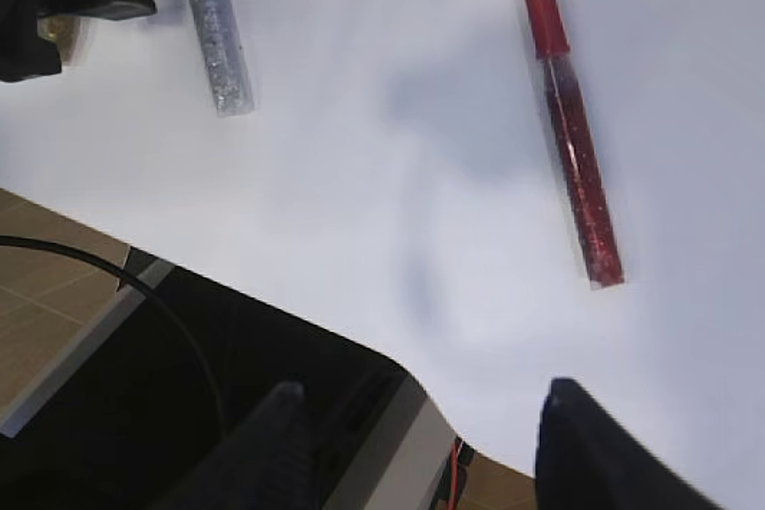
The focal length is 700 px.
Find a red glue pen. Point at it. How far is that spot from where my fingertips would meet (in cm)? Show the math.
Where the fingertips would meet: at (419, 400), depth ≈ 12.1 cm
Red glue pen: at (574, 137), depth ≈ 28.6 cm
Forward = object depth − fingertip depth = 28.6 − 12.1 = 16.5 cm
Right of the fingertips ≈ 6.1 cm
Down from the fingertips ≈ -7.2 cm
Total distance = √(forward² + right² + down²) = √(16.5² + 6.1² + (-7.2)²) = 19.0 cm
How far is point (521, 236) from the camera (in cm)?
30.5
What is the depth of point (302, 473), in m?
0.111
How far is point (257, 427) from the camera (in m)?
0.100
